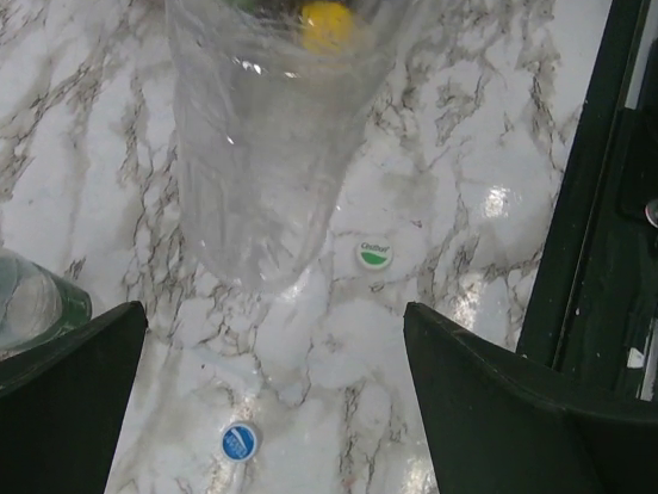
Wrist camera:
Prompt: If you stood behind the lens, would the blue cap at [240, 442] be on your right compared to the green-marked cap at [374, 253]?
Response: No

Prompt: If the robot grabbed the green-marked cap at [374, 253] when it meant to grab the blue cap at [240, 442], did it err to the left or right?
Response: Right

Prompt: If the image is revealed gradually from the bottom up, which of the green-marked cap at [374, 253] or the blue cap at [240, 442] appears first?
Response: The blue cap

